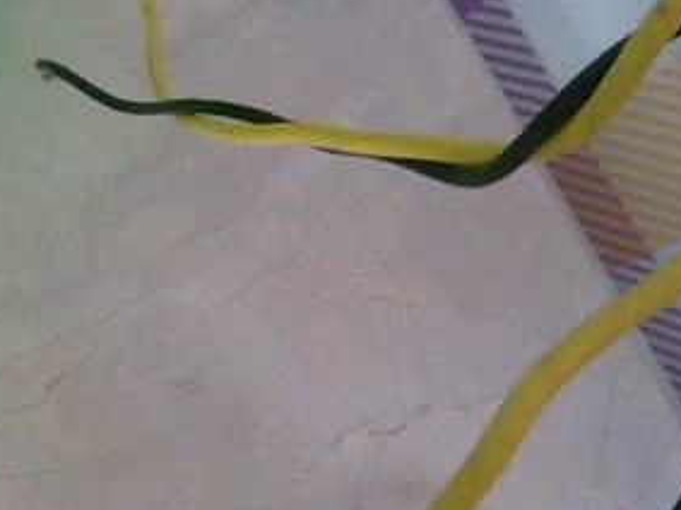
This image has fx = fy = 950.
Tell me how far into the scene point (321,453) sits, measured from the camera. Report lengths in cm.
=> 34.0 cm
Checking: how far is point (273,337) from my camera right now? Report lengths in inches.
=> 13.7 in
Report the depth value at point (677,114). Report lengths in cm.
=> 55.0 cm
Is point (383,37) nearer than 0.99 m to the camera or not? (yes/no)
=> yes
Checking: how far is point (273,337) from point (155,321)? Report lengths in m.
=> 0.050 m
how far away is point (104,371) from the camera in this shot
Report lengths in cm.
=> 29.4 cm
